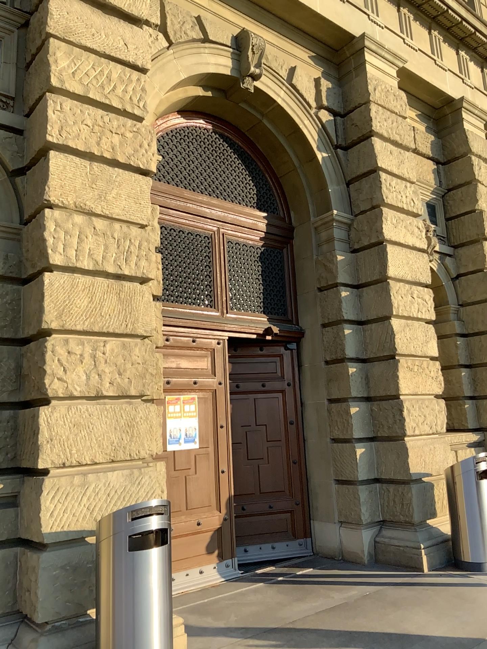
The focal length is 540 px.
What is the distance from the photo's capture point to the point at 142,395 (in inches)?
176

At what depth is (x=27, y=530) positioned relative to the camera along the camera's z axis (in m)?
3.95

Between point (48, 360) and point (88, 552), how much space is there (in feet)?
4.69

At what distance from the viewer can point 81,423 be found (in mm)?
4078

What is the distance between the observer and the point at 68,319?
4141mm

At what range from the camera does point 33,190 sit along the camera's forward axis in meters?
4.69

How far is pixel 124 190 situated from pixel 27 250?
0.98 m

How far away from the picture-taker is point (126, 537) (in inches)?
135

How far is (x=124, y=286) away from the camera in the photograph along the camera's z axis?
14.9 feet

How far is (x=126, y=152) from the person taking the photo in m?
4.80

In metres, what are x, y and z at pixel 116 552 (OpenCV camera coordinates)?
(-0.80, 1.49, 3.43)

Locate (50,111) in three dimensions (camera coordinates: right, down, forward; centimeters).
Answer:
(-155, -167, 436)

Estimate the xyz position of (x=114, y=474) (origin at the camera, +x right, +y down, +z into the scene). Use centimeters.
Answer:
(-99, 121, 418)

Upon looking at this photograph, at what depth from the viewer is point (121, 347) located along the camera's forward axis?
14.5 feet
